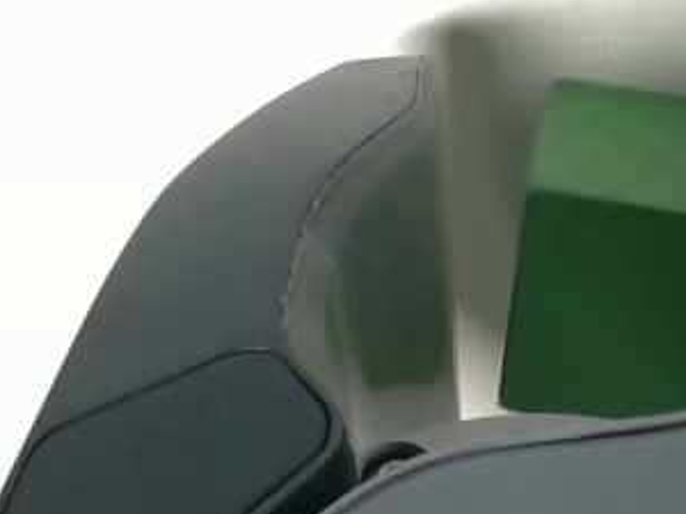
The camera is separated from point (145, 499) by 6.9 cm.
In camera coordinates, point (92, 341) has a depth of 8.2 cm.
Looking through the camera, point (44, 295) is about 21.8 cm away.
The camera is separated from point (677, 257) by 11.0 cm.
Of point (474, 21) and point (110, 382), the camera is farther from point (474, 21).
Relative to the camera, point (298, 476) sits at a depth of 6.9 cm.
